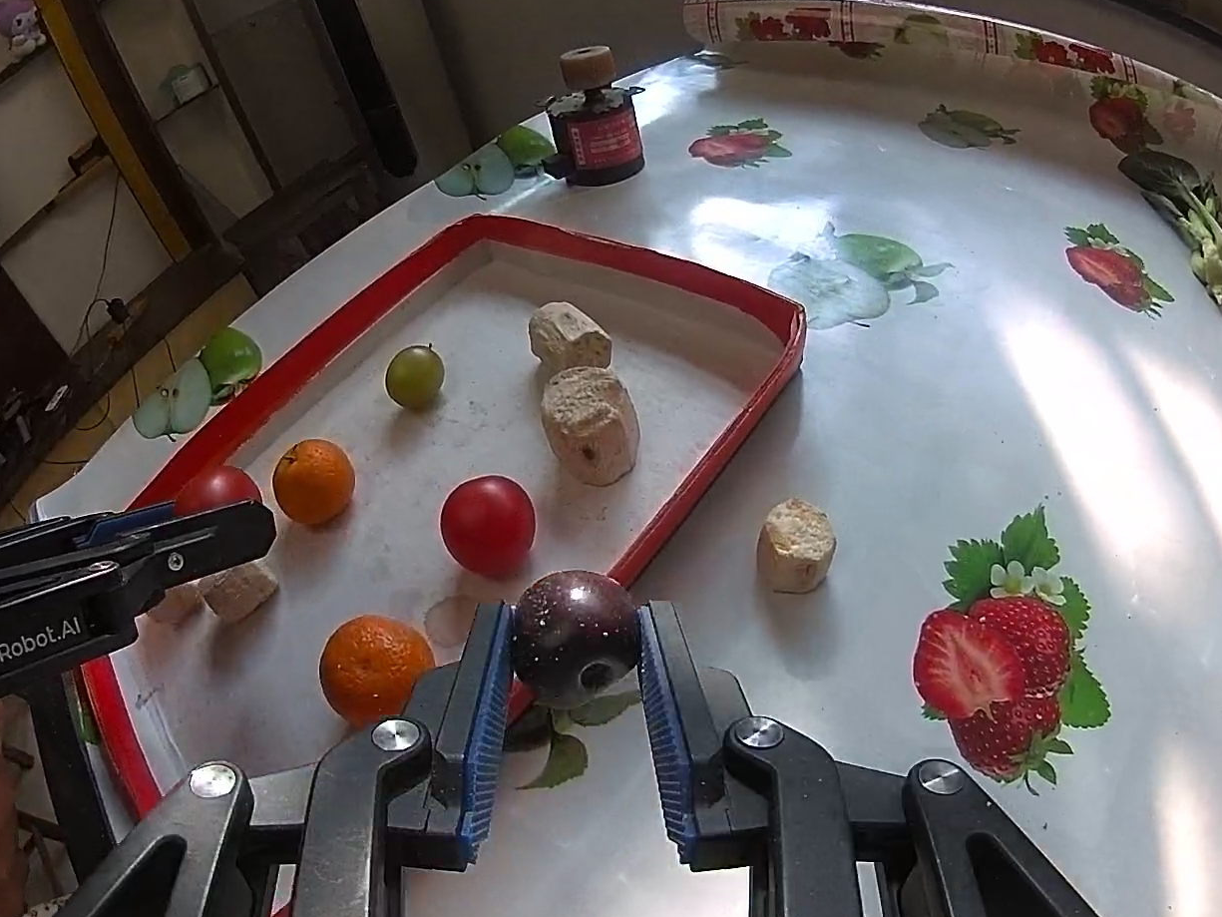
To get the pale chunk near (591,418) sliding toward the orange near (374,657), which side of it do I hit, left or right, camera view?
right
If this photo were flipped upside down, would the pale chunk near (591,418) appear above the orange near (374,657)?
no
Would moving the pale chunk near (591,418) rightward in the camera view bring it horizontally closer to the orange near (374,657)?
no
